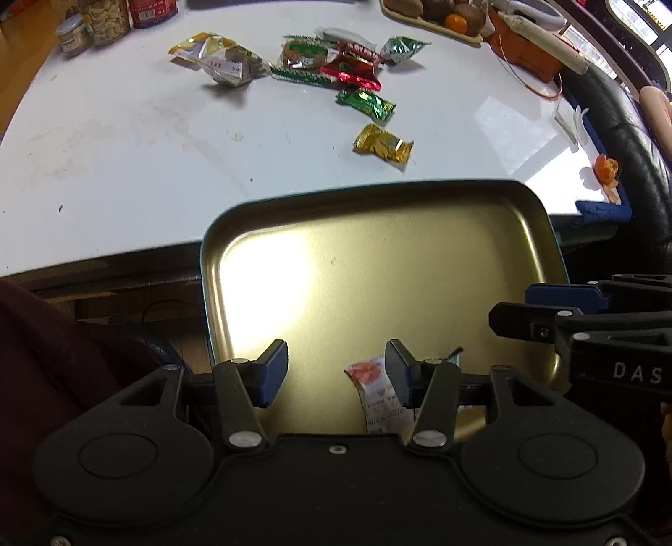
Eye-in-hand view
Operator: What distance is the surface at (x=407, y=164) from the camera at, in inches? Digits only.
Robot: 11.2
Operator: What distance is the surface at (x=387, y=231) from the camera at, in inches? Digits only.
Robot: 10.0
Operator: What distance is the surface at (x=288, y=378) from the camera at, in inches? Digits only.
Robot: 8.2
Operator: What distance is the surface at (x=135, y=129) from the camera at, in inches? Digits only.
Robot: 9.4
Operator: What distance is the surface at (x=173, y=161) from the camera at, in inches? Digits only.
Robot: 9.4
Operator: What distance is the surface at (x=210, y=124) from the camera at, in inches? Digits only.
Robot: 10.1
